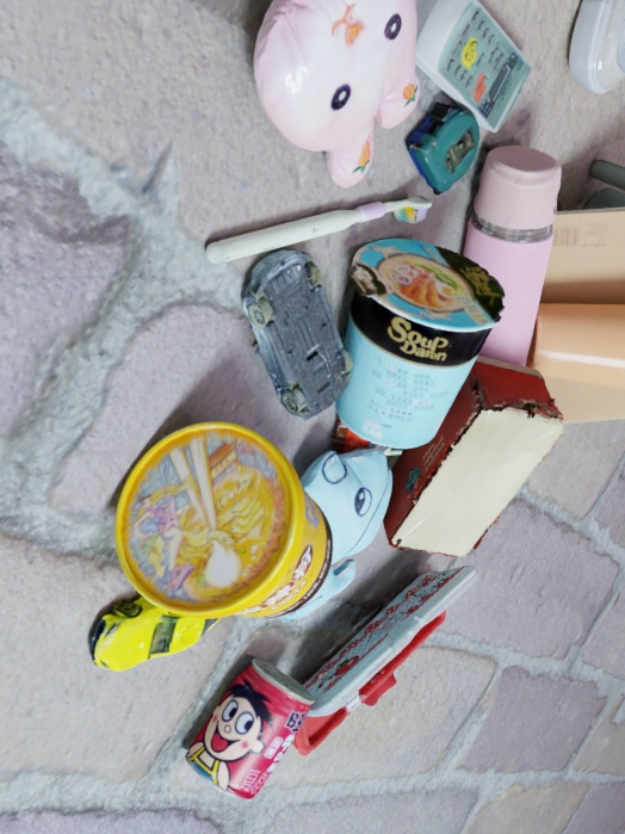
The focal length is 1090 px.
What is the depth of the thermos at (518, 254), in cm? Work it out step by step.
Edge pixels: (526, 146), (485, 356)
Real size parallel to the image plane ≈ 16.8 cm
Size in the image = √((526 - 485)² + (356 - 146)²) = 214 px
Distance = focal length × real size / size in the image = 1090 × 16.8 / 214 = 85.6 cm
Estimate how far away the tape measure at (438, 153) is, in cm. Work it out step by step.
Edge pixels: (471, 112), (421, 176)
Real size parallel to the image plane ≈ 5.6 cm
Size in the image = √((471 - 421)² + (176 - 112)²) = 81 px
Distance = focal length × real size / size in the image = 1090 × 5.6 / 81 = 75.4 cm
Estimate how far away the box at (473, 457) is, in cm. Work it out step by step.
Edge pixels: (537, 372), (401, 549)
Real size parallel to the image plane ≈ 17.7 cm
Size in the image = √((537 - 401)² + (549 - 372)²) = 223 px
Distance = focal length × real size / size in the image = 1090 × 17.7 / 223 = 86.5 cm
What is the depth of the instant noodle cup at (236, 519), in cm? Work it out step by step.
Edge pixels: (114, 522), (327, 523)
Real size parallel to the image plane ≈ 13.6 cm
Size in the image = √((327 - 114)² + (523 - 522)²) = 213 px
Distance = focal length × real size / size in the image = 1090 × 13.6 / 213 = 69.6 cm
